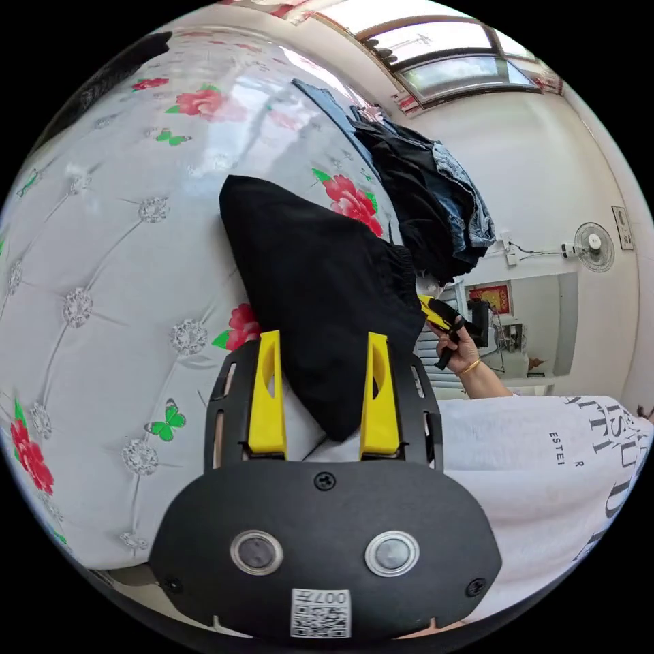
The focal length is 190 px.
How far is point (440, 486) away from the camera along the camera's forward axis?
41mm

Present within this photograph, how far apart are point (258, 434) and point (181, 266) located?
0.640ft

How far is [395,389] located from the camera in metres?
0.083

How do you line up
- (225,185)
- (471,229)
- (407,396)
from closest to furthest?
(407,396) → (225,185) → (471,229)

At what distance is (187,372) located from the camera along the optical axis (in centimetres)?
15.7

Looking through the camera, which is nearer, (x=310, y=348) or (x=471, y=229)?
(x=310, y=348)

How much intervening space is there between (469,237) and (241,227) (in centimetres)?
82.2

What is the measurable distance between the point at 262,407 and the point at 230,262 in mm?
194

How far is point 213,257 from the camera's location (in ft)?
0.613

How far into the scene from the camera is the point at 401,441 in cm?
6.2

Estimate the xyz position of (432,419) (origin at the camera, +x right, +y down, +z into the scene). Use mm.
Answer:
(45, 38, 70)

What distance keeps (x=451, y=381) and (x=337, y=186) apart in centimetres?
273.4

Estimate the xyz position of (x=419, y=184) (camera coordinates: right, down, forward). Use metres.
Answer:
(0.350, -0.567, 0.559)

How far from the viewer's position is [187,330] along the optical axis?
6.41 inches

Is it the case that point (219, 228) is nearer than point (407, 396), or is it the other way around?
point (407, 396)

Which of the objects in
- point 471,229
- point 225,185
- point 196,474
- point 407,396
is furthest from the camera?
point 471,229

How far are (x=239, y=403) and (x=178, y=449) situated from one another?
0.154 meters

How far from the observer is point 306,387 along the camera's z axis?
0.227 meters

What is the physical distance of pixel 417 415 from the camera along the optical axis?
7.1 centimetres

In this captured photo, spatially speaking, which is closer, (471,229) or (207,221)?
(207,221)

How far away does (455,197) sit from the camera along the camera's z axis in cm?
54.6

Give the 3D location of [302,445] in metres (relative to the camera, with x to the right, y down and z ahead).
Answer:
(-0.036, 0.156, 0.235)

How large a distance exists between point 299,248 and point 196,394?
196 mm
